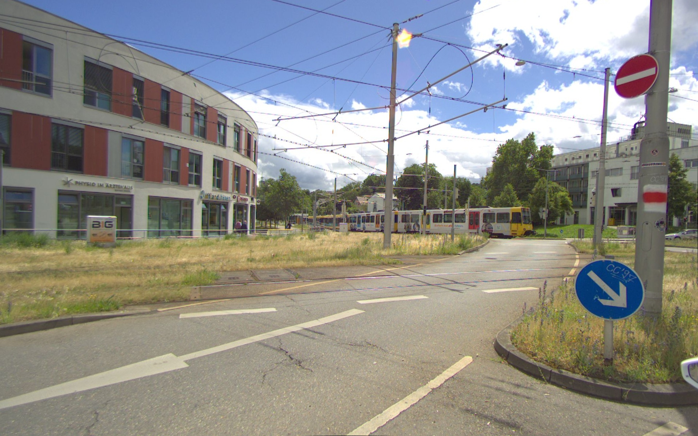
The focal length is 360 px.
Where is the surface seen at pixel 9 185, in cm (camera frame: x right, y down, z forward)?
(-1826, -181, 1910)

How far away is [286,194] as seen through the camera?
4432cm

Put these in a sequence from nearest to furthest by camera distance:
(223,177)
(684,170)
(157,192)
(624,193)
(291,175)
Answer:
(157,192) → (223,177) → (291,175) → (684,170) → (624,193)

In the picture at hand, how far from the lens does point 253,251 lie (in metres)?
14.6

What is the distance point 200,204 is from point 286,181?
15815 millimetres

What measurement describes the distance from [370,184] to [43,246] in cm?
3140

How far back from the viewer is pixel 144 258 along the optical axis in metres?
11.8

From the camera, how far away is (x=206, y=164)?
31.2 m

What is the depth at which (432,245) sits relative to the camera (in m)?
16.4

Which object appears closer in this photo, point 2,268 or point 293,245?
point 2,268

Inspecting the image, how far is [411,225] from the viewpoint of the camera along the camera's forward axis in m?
50.4

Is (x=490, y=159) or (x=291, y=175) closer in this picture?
(x=291, y=175)

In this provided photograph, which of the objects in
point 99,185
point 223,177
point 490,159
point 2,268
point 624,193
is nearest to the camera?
point 2,268

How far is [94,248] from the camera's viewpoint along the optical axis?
49.2 ft

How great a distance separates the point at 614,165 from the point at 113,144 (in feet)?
253

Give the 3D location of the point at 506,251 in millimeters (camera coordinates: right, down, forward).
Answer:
(7303, 1402, 16882)

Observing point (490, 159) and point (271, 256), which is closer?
point (271, 256)

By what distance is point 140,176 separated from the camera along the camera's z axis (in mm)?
25120

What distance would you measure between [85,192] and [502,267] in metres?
24.0

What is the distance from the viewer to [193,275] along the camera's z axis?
27.6 ft

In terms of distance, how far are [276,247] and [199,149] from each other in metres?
18.6

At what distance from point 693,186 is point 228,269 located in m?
62.9

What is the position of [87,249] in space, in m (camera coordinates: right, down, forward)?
(-10.70, 1.13, 14.52)
